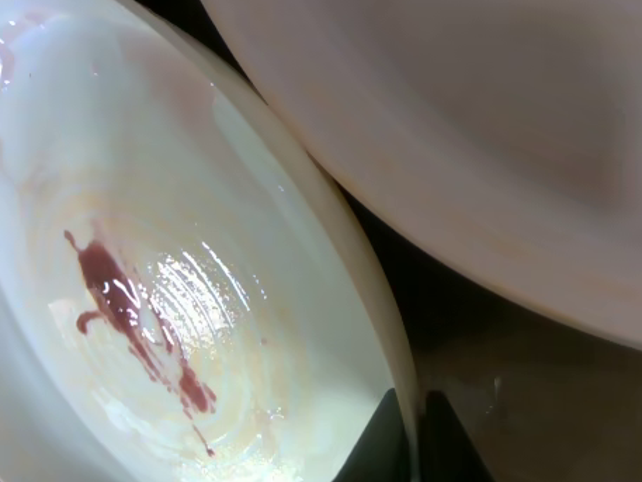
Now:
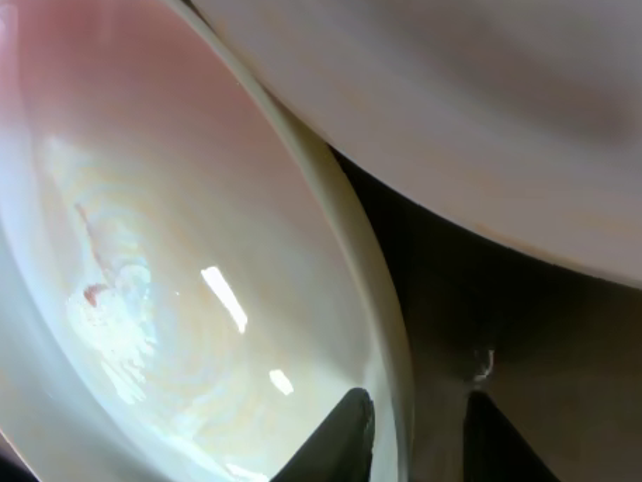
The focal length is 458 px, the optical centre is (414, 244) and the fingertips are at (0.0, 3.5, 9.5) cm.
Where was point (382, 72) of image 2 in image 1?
[408, 135]
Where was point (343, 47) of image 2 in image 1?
[373, 111]
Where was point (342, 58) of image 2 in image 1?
[372, 121]
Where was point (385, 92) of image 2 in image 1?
[410, 153]
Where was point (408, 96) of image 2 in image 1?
[431, 158]
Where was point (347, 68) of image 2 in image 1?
[377, 130]
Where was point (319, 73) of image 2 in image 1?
[351, 134]
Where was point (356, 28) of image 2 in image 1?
[385, 95]
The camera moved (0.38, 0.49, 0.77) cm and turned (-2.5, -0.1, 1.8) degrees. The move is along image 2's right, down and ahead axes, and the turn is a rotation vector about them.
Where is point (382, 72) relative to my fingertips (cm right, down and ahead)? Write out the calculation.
In image 1: (408, 135)
Lens distortion: small
Corrected for the turn = (408, 135) rotated by (2.5, 0.1, -1.8) degrees = (405, 114)
Shift in y = 114 - 72 = 42 px
Pixels from centre = 114 - 244 = -130 px
Depth = (focal length · move down - pixels from centre · move ahead) / shift = (458 · 0.49 - (-130) · 0.77) / 42 = (224.42 - (-100.1)) / 42 = 324.52 / 42 = 7.7 cm
Right of the camera = (x - centre x) · depth / focal length = (382 - 414) · 7.7 / 458 = -0.5 cm
Down from the camera = (y - centre y) · depth / focal length = (72 - 244) · 7.7 / 458 = -2.9 cm
From the fingertips = (right, down, depth) - fingertips = (-0.5, -2.9, 7.7) - (0.0, 3.5, 9.5) = (-0.5, -6.4, -1.8) cm
Between the fingers? no
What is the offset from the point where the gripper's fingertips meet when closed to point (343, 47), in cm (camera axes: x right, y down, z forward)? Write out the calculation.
In image 1: (373, 111)
Lens distortion: small
Corrected for the turn = (373, 111) rotated by (2.5, 0.1, -1.8) degrees = (369, 90)
Shift in y = 90 - 47 = 43 px
Pixels from centre = 90 - 244 = -154 px
Depth = (focal length · move down - pixels from centre · move ahead) / shift = (458 · 0.49 - (-154) · 0.77) / 43 = (224.42 - (-118.58)) / 43 = 343 / 43 = 8.0 cm
Right of the camera = (x - centre x) · depth / focal length = (343 - 414) · 8.0 / 458 = -1.2 cm
Down from the camera = (y - centre y) · depth / focal length = (47 - 244) · 8.0 / 458 = -3.4 cm
From the fingertips = (right, down, depth) - fingertips = (-1.2, -3.4, 8.0) - (0.0, 3.5, 9.5) = (-1.2, -6.9, -1.5) cm
Between the fingers? no
